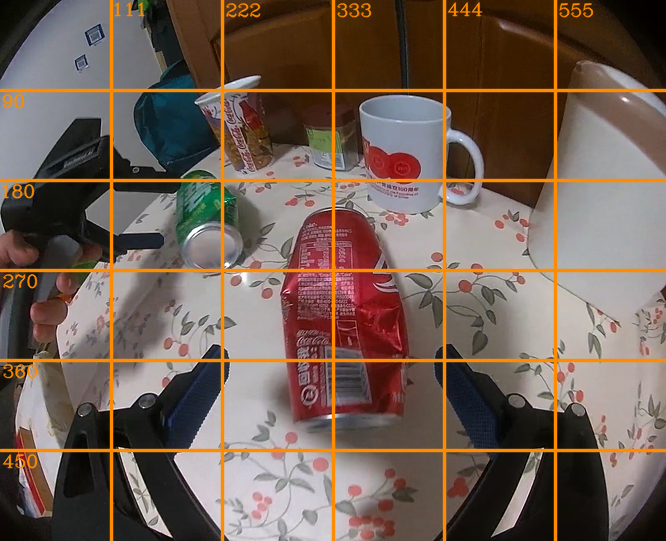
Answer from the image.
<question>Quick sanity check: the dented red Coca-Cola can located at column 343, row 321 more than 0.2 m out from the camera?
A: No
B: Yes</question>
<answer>A</answer>
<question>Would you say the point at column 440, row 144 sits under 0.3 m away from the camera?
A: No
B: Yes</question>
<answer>B</answer>
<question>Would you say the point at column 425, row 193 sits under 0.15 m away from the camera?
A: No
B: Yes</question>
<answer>A</answer>
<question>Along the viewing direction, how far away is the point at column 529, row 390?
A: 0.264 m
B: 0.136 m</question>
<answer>B</answer>
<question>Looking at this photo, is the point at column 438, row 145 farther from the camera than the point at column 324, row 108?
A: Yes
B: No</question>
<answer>B</answer>
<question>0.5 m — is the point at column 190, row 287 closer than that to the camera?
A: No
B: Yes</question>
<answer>B</answer>
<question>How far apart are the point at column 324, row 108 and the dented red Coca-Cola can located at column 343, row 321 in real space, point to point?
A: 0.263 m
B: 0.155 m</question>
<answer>A</answer>
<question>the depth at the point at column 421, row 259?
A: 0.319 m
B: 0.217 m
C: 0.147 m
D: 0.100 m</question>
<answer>B</answer>
